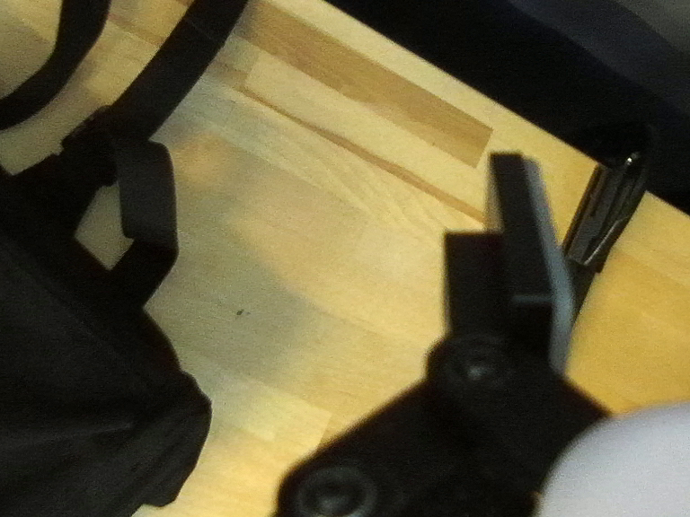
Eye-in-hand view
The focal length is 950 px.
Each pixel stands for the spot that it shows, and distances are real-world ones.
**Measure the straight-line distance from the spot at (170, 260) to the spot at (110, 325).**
About 4.1 inches.

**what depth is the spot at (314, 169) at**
About 21.5 inches.

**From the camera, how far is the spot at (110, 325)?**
About 16.7 inches.

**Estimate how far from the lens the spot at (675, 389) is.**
About 24.2 inches.

